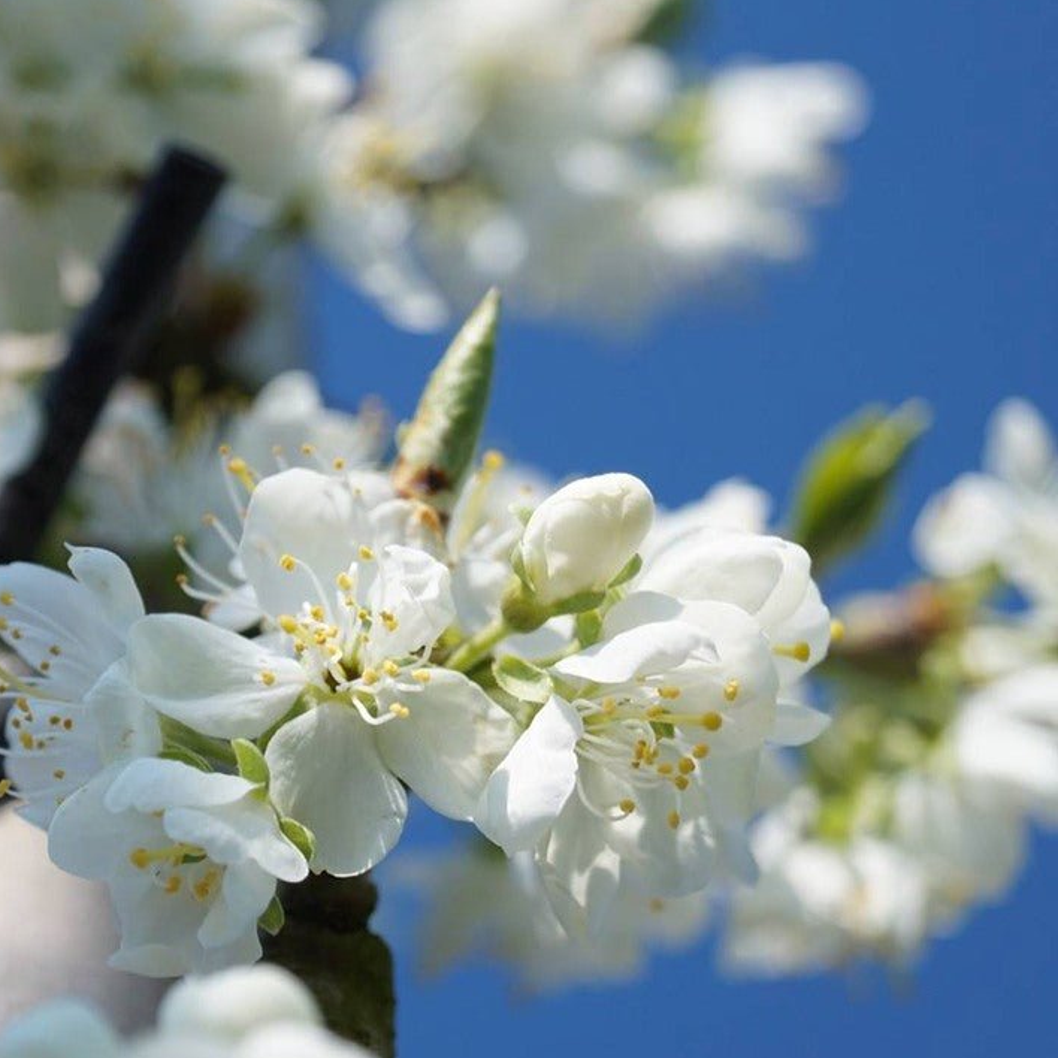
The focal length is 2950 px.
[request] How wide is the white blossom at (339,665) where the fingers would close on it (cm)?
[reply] 2.5 centimetres, roughly.
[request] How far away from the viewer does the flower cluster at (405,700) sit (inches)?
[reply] Approximately 7.8 inches.
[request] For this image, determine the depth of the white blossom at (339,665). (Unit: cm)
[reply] Maybe 20.1 centimetres.
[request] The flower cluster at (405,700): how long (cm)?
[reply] I'd say 5.5 centimetres.
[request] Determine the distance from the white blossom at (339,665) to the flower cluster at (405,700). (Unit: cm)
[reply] Looks like 0.5 centimetres.
